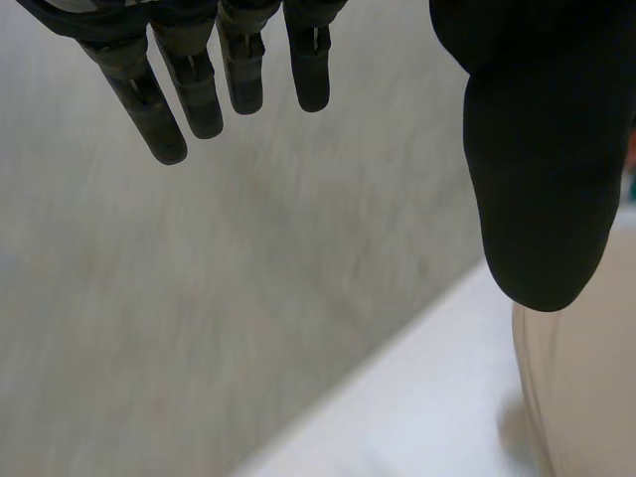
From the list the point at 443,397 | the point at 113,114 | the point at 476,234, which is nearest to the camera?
the point at 443,397

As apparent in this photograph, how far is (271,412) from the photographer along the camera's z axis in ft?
2.105

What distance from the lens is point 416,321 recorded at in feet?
2.404

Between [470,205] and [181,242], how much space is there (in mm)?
569

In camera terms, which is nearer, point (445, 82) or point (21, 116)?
point (21, 116)

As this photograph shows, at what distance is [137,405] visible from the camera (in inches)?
22.95

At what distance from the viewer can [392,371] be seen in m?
0.623

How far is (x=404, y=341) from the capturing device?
69.3 centimetres

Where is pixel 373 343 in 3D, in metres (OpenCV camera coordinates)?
(0.098, 0.184, 0.708)

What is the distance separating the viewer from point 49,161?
1.884 ft

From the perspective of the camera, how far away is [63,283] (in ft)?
1.860

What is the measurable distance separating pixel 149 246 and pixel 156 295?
3.03 inches

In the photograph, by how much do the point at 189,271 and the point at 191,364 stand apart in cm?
14.5

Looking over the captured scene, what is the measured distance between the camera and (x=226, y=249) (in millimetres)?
645

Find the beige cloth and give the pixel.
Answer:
[587,397]

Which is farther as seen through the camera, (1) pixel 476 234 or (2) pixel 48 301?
(1) pixel 476 234

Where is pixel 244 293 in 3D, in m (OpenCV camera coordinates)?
(-0.123, 0.086, 0.647)

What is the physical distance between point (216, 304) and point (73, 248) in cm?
22.6
